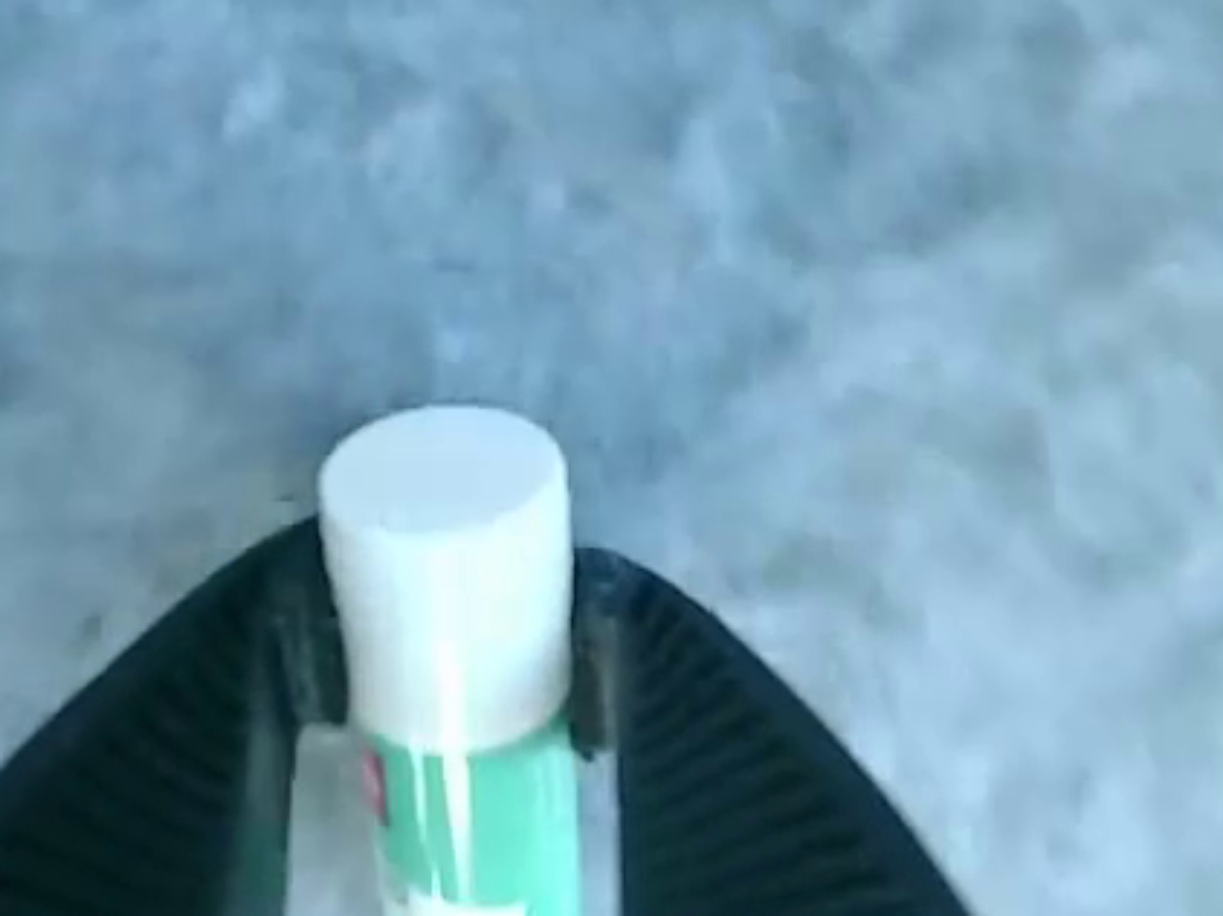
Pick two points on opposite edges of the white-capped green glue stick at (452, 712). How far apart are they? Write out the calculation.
True span ≈ 1.9 cm
Edge pixels: (351, 720), (565, 704)
Span in pixels = sqrt((565 - 351)^2 + (720 - 704)^2) = 215 px
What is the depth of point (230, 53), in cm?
9.9
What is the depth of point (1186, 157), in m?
0.098
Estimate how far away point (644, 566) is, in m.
0.125
